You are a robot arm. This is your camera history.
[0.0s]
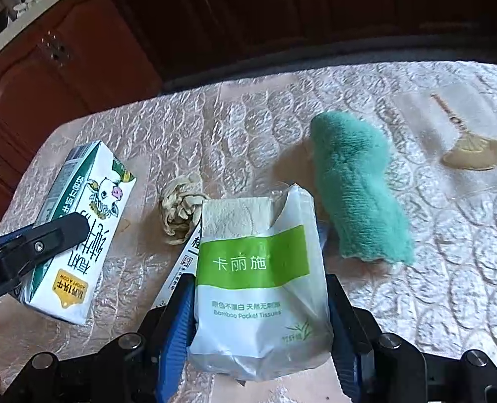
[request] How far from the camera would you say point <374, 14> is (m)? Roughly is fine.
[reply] 1.01
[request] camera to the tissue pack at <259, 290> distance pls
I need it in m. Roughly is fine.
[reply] 0.11
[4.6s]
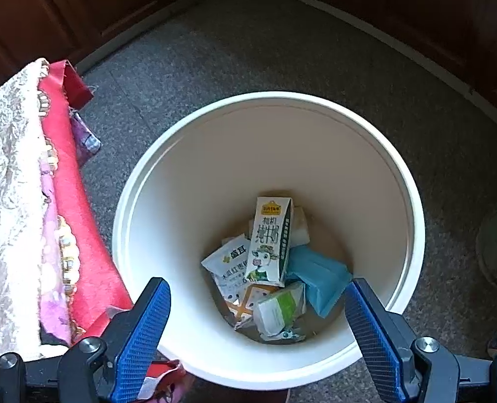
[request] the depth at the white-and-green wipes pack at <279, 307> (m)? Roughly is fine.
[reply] 0.40
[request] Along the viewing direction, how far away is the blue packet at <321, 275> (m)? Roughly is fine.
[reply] 0.42
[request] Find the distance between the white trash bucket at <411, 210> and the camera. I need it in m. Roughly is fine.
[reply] 0.23
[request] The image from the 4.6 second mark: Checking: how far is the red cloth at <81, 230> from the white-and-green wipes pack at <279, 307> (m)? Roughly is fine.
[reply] 0.28
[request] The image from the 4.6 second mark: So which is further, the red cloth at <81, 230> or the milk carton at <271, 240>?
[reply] milk carton
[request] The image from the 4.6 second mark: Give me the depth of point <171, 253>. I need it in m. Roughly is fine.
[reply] 0.35
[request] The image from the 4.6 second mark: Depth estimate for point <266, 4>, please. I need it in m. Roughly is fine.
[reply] 1.19
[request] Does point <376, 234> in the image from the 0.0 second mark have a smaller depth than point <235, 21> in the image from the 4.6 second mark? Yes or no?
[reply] yes
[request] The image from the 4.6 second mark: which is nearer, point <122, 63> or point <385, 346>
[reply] point <385, 346>
